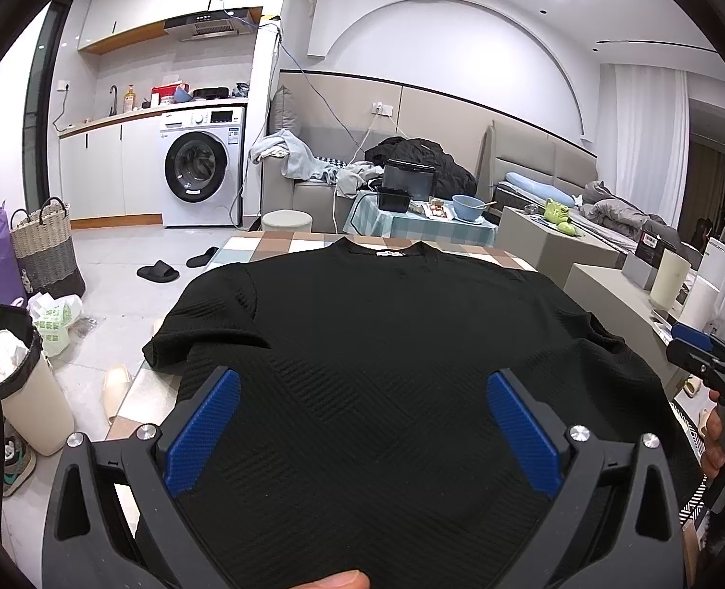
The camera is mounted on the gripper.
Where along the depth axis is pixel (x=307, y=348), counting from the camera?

That's 0.35 metres.

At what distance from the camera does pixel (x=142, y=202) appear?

The camera is 1.81 metres from pixel (x=142, y=202).

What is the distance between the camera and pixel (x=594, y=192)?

Around 2.16 metres.

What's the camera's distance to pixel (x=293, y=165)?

I'd estimate 1.70 metres.

